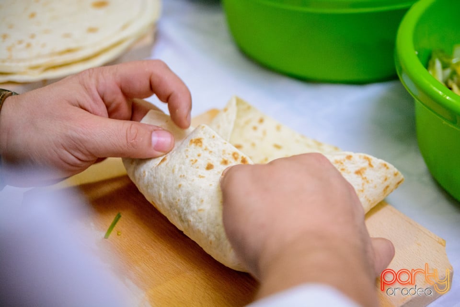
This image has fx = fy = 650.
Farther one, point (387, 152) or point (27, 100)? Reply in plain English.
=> The more distant is point (387, 152).
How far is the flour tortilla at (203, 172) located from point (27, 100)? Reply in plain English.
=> Around 15.3 centimeters.
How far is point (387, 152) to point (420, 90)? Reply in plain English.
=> Looks like 13.0 centimeters.
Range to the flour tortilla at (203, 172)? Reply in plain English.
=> Roughly 47.4 centimeters.
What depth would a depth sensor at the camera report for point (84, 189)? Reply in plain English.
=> The depth is 53.5 centimeters.
